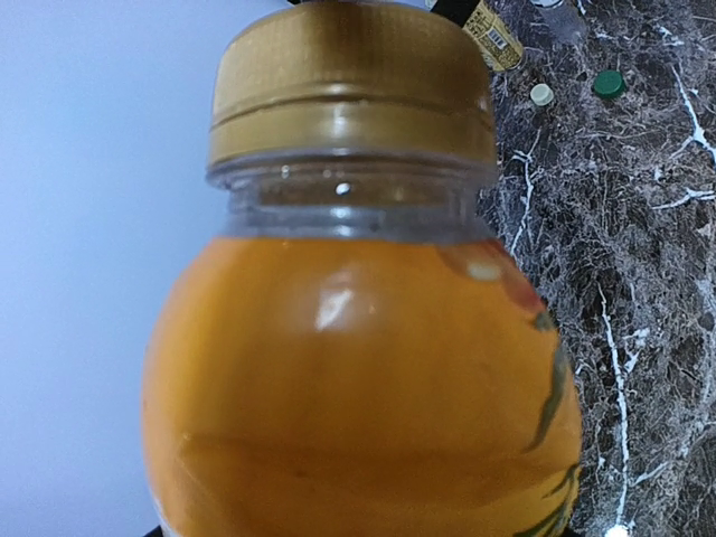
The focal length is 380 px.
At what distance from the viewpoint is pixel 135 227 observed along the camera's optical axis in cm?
52.5

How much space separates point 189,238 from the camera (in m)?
0.577

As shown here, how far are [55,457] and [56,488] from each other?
2.11 inches

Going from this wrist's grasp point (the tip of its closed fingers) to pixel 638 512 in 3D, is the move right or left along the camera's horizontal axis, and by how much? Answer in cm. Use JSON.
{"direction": "right", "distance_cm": 25.4}

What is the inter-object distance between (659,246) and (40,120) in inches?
31.94

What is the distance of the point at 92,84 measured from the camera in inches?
18.79

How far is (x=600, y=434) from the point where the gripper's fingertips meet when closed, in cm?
31.6

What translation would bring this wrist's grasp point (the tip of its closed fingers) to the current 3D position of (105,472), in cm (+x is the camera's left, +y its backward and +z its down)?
(37.6, -35.9, 25.8)

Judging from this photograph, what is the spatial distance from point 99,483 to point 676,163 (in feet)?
2.797

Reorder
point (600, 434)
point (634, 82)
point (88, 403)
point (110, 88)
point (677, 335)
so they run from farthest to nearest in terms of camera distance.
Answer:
point (110, 88) → point (88, 403) → point (634, 82) → point (600, 434) → point (677, 335)

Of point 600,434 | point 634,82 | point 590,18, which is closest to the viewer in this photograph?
point 600,434

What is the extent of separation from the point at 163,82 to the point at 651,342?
766mm

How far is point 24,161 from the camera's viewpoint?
1.356 ft

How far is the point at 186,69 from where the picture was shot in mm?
580

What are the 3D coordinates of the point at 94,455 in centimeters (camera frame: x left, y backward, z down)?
(38.5, -44.6, 28.2)

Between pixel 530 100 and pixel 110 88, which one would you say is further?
pixel 110 88

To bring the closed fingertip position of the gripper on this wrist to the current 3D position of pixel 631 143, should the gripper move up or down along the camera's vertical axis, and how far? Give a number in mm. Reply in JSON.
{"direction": "up", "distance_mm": 191}

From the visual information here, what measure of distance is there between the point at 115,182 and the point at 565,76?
66.3 centimetres

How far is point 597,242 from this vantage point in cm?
33.9

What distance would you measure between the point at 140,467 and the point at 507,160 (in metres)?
0.700

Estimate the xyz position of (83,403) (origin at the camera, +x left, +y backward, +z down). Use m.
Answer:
(0.391, -0.449, 0.197)

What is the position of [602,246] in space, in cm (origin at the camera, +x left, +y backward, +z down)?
(-26.0, -33.4, -2.4)

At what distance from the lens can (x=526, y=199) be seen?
1.392 feet

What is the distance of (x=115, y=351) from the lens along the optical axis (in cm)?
49.1

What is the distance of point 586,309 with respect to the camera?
332mm

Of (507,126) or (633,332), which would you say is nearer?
(633,332)

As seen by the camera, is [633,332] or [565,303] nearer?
[633,332]
